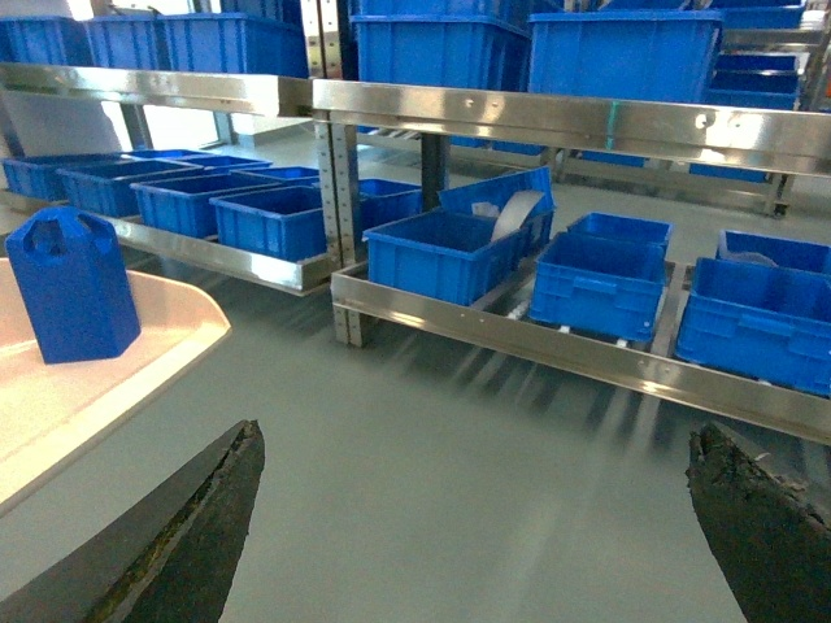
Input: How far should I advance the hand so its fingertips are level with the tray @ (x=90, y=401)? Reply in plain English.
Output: 5 inches from the fingertips.
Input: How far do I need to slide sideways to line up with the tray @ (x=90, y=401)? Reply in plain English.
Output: Roughly 7 inches to the left for the tray @ (x=90, y=401).
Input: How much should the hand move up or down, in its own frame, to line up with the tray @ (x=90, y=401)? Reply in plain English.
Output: The up/down offset of the tray @ (x=90, y=401) from the tool axis, in the end effector's frame, is 4 inches down.
